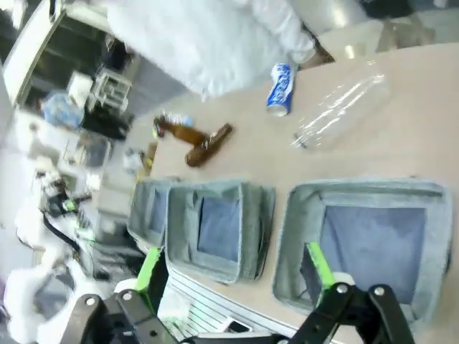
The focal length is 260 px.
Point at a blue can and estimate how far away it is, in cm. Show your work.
Pixel: (282, 73)
Edges: (272, 88), (292, 91)
Apparent span = sqrt((292 - 272)^2 + (91 - 88)^2) = 20 px
Actual span ≈ 5.0 cm
Depth = focal length * actual span / apparent span = 260 * 5.0 / 20 = 65.0 cm
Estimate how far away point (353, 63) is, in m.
0.51
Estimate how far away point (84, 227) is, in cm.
211.4
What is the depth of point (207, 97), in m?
0.93
